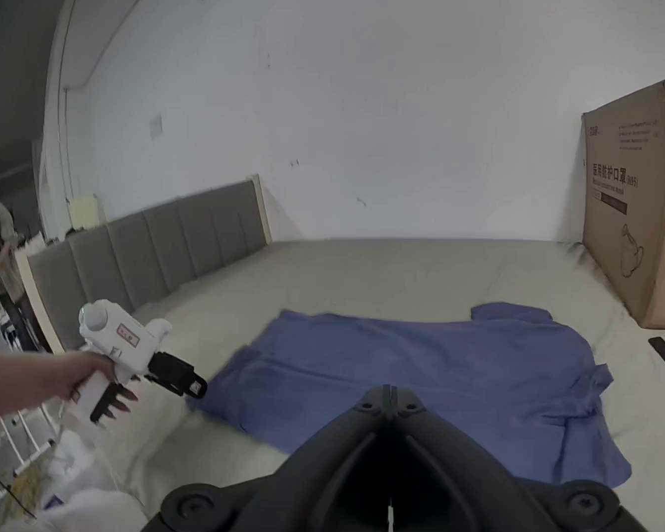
1. What's the depth of pixel 483,393 in this frame?
(a) 55.4 centimetres
(b) 148.9 centimetres
(c) 33.8 centimetres
(d) 90.8 centimetres
c
2. Does pixel 238,186 appear closer to the camera than pixel 552,110 in this picture?
(a) Yes
(b) No
b
3. Camera distance of pixel 203,86?
(a) 242.1 centimetres
(b) 147.9 centimetres
b
4. Estimate depth: pixel 536,207.
(a) 84.7 centimetres
(b) 43.5 centimetres
a
5. Checking: how far is pixel 294,329 from my camera right now?
(a) 43.4 centimetres
(b) 62.4 centimetres
b
